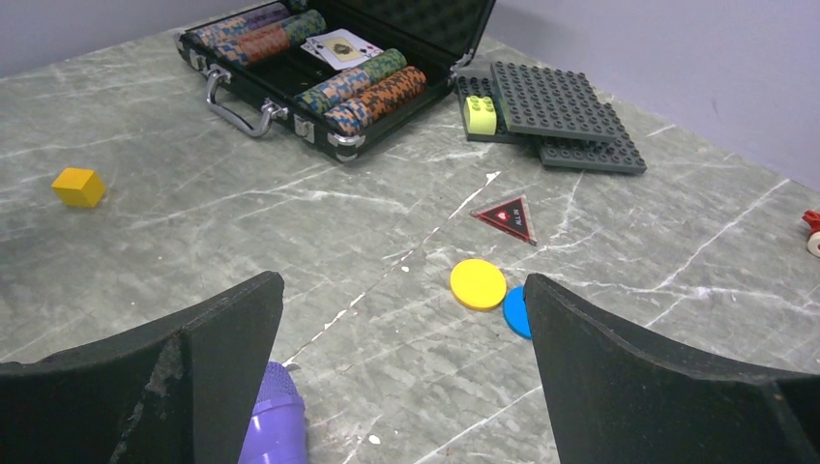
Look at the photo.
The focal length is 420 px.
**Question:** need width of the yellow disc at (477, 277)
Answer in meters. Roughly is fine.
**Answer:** Probably around 0.05 meters.

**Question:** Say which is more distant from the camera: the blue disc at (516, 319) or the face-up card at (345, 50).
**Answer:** The face-up card is farther.

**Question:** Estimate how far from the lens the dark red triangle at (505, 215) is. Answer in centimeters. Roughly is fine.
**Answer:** I'd say 43 centimeters.

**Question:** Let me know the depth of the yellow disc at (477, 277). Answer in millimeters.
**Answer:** The camera is 372 millimeters from the yellow disc at (477, 277).

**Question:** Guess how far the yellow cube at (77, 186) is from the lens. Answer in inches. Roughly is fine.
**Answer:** Its depth is about 14 inches.

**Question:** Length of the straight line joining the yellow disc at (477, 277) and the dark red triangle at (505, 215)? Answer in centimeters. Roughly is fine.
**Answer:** About 9 centimeters.

